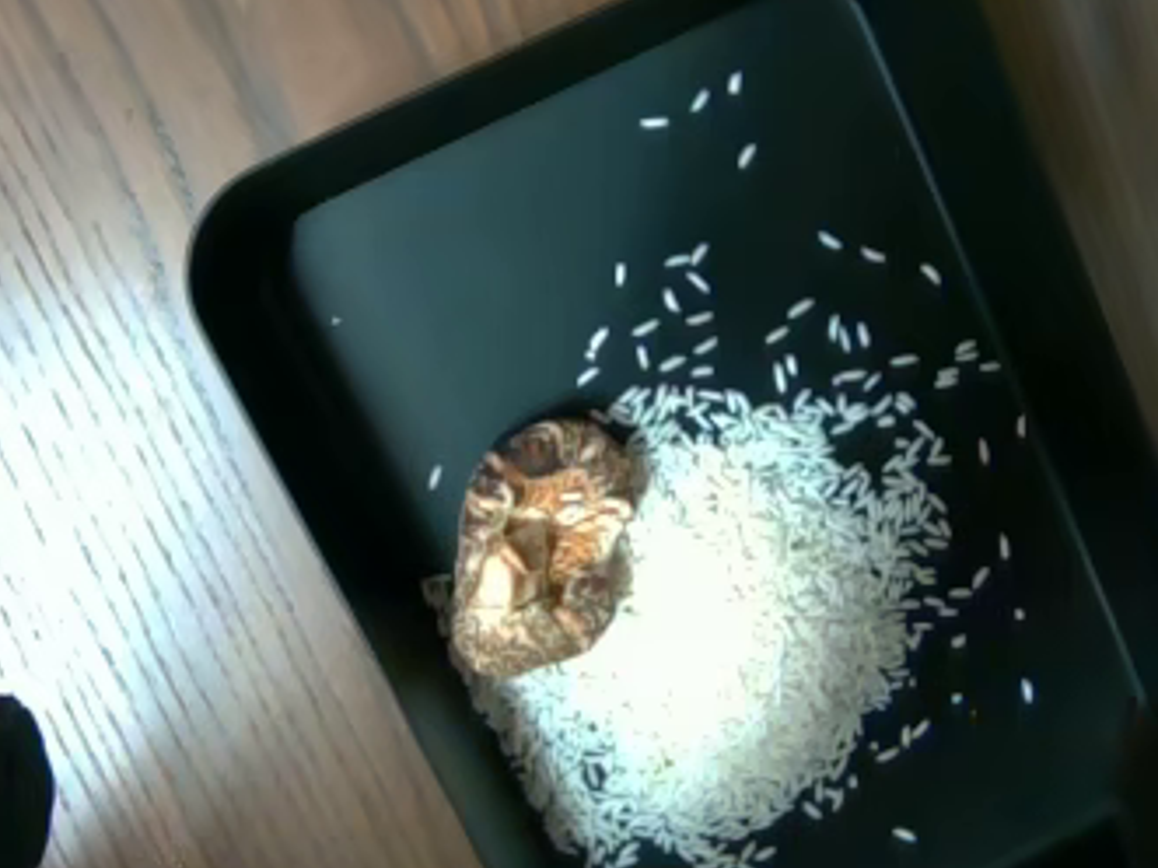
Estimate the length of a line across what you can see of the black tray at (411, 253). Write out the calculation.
True size ~ 19.4 cm
Edge pixels: (405, 699), (1116, 371)
Apparent size = sqrt((1116 - 405)**2 + (699 - 371)**2) = 783 px
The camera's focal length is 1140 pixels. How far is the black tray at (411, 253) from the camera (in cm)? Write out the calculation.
Depth = focal length * true size / apparent size = 1140 * 19.4 / 783 = 28.2 cm
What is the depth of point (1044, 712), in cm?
31.8
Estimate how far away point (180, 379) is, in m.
0.28
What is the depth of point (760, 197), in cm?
29.2
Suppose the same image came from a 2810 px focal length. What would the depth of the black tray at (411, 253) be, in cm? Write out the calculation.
Depth = focal length * true size / apparent size = 2810 * 19.4 / 783 = 69.6 cm
